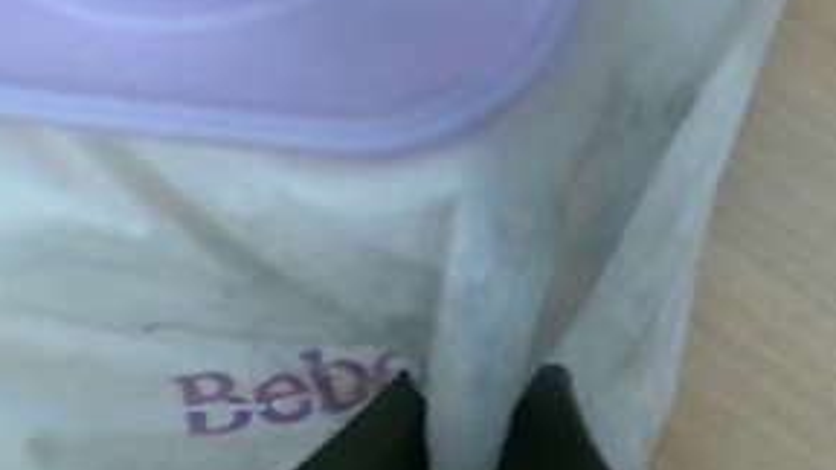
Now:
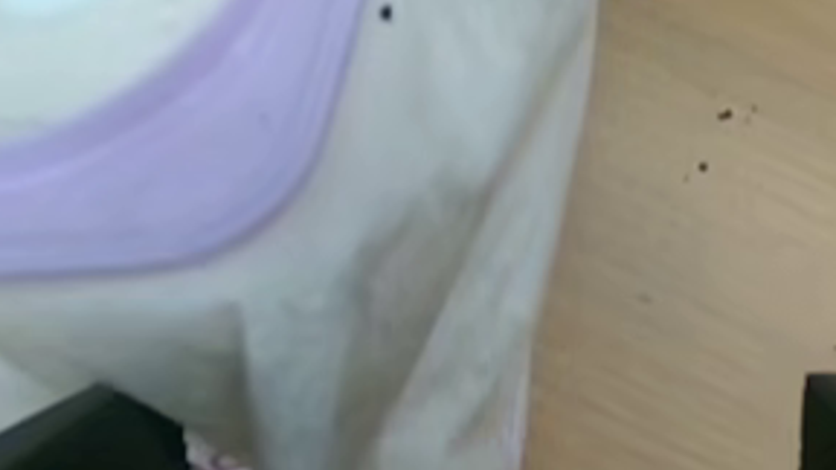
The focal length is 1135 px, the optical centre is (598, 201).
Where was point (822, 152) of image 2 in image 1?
out of view
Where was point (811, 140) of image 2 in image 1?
out of view
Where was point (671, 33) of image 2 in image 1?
out of view
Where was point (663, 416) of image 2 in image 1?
out of view
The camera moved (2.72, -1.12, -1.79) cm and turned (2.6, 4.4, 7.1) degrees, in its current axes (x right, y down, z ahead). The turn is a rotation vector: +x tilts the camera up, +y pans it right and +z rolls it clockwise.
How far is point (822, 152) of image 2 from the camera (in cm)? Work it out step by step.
In image 1: out of view, so can't triangulate
Depth by eye ≈ 20.7 cm
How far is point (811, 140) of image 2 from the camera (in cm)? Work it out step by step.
In image 1: out of view, so can't triangulate
Depth by eye ≈ 20.8 cm
